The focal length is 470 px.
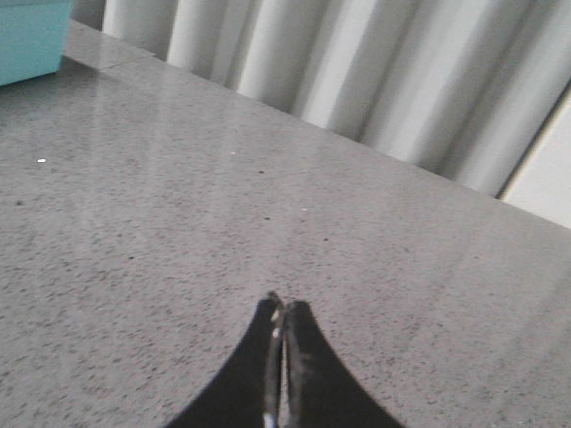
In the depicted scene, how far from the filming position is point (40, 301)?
0.971 ft

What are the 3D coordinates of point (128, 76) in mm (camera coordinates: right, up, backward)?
(-210, 185, -638)

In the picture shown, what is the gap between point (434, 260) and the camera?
0.48 m

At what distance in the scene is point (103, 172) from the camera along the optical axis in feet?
1.42

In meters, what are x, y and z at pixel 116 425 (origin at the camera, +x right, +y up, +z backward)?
(-0.086, -0.108, -0.247)

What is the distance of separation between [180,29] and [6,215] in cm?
45.0

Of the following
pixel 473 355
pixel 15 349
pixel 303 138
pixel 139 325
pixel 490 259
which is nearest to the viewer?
pixel 15 349

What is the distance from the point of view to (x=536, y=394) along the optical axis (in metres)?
0.36

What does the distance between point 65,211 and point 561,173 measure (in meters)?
0.60

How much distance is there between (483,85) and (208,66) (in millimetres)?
400

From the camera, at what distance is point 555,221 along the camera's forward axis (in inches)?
25.98

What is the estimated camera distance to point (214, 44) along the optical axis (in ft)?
2.34

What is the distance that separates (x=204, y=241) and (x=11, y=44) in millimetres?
302

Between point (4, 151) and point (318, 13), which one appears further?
point (318, 13)

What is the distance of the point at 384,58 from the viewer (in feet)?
2.15

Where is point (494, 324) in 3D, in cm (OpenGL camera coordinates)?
(18.2, -9.6, -41.8)

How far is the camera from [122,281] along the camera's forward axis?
1.082ft

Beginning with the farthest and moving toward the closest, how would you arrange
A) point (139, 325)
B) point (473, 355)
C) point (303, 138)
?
point (303, 138), point (473, 355), point (139, 325)

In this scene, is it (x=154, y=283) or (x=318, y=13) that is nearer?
(x=154, y=283)

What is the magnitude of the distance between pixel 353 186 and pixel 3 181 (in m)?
0.36

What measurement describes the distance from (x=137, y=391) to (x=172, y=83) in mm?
493

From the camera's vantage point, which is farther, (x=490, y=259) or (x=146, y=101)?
(x=146, y=101)

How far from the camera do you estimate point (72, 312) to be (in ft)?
0.97
